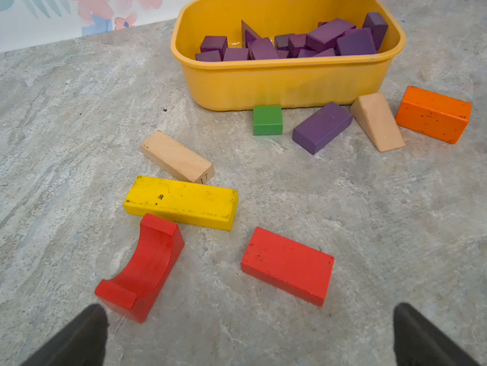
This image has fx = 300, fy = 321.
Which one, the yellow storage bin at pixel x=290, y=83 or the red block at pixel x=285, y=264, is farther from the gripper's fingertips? The yellow storage bin
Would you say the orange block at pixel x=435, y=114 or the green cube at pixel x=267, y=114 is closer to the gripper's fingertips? The green cube
